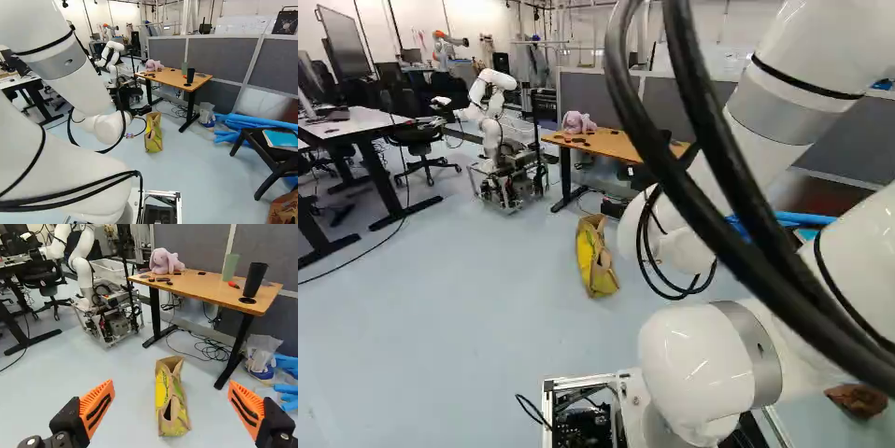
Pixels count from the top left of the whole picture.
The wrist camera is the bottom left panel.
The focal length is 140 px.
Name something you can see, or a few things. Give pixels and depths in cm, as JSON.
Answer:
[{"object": "wooden-topped table", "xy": [213, 289], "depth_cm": 92.5}, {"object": "pink plush toy", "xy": [164, 262], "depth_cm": 126.2}, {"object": "black cup", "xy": [254, 279], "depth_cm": 72.7}, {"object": "green cup", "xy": [230, 267], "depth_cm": 100.1}]

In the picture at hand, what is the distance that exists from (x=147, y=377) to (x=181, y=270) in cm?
100.7

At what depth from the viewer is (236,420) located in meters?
0.842

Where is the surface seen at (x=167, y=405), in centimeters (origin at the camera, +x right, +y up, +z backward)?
(10.3, -38.9, -76.4)

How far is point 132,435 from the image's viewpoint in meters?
0.873

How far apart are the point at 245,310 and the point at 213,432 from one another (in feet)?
2.522

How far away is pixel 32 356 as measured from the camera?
166.0cm

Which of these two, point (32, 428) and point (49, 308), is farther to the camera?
point (49, 308)

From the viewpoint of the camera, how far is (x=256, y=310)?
642 millimetres

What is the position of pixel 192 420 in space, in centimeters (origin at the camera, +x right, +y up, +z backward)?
(29.3, -57.6, -89.3)

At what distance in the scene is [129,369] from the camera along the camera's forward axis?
1.365 metres

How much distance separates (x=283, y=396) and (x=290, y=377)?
268 millimetres

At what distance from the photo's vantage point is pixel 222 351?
1.438 meters

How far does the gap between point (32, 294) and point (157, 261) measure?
3.297 m

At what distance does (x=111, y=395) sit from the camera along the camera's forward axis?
0.174 metres

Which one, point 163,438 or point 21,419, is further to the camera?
point 21,419

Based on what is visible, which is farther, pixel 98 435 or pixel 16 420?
pixel 16 420

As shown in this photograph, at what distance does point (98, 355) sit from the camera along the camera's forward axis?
1574 mm
